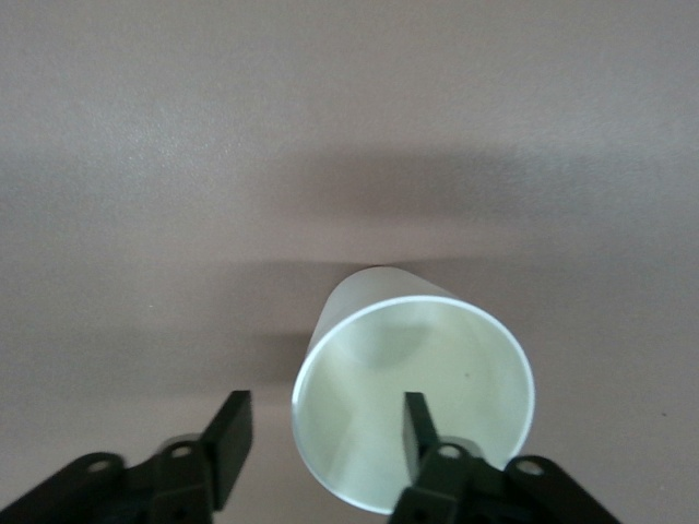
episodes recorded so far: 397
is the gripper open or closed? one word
Open
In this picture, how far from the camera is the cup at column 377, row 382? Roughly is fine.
Approx. 206 millimeters.
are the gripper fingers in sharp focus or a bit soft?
a bit soft
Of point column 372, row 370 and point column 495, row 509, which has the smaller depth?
Point column 495, row 509.
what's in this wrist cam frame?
A white cup on a plain greyish surface, with two black gripper fingers at the bottom edge and one of them overlapping the cup's opening.
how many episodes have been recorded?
397 episodes
